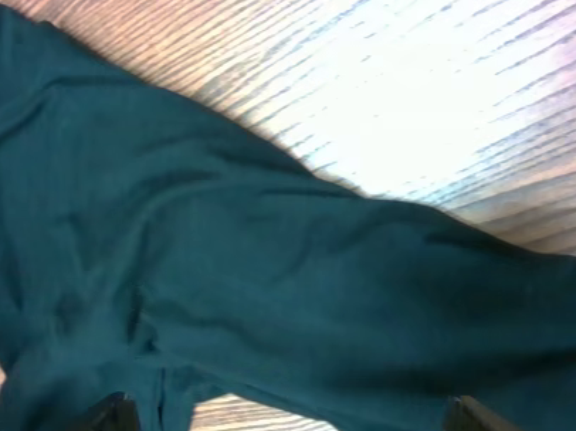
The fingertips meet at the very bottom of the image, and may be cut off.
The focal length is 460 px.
Tell me whether the black garment at (186, 275) sits left of the fingers.
(a) Yes
(b) No
a
